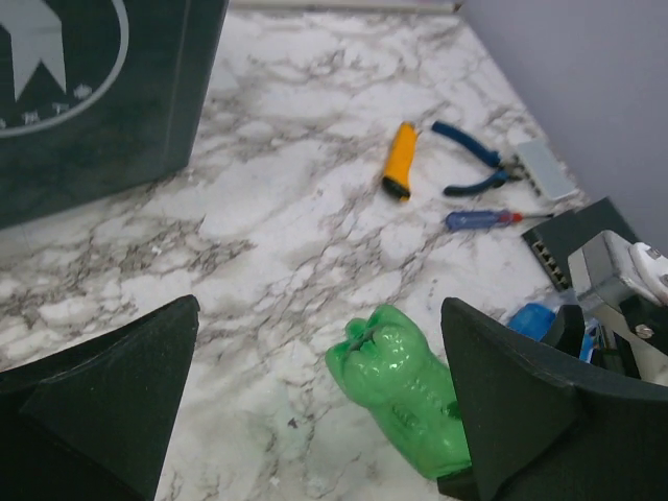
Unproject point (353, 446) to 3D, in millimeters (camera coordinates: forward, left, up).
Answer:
(362, -14, -169)

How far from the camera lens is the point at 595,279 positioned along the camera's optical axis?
179mm

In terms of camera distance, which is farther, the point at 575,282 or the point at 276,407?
the point at 276,407

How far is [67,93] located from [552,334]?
0.320 metres

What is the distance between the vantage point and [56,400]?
0.246 ft

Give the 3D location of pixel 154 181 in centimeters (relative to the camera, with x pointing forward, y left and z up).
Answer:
(39.6, 17.8, 7.3)

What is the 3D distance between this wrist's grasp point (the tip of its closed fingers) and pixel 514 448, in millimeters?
79

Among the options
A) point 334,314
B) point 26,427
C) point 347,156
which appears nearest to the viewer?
point 26,427

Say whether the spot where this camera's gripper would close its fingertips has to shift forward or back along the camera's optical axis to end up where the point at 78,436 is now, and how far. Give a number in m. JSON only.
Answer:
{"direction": "back", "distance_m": 0.068}

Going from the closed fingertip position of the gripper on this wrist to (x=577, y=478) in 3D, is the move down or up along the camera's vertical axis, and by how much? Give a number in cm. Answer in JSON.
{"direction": "down", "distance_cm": 1.9}

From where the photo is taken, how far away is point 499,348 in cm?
9.6

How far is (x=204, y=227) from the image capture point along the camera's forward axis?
396mm

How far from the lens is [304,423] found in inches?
13.98

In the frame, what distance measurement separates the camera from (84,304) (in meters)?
0.329

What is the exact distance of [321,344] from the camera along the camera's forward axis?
0.391 metres

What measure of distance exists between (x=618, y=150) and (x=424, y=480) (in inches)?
22.92

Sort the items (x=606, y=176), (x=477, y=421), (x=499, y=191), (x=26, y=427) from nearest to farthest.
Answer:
(x=26, y=427) → (x=477, y=421) → (x=499, y=191) → (x=606, y=176)

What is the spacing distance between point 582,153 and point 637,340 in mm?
619

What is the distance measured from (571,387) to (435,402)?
18.2 cm

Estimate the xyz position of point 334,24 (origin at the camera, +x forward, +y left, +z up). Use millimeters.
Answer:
(607, 4, 345)

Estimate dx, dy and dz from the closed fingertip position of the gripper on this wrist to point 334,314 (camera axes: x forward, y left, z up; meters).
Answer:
(0.259, -0.004, -0.040)

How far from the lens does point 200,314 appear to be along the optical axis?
36.1 cm

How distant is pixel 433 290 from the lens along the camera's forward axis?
18.36 inches

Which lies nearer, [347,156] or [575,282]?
[575,282]

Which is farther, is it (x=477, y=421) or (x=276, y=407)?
(x=276, y=407)

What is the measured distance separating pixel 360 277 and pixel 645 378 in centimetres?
27.7

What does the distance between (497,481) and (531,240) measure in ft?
1.663
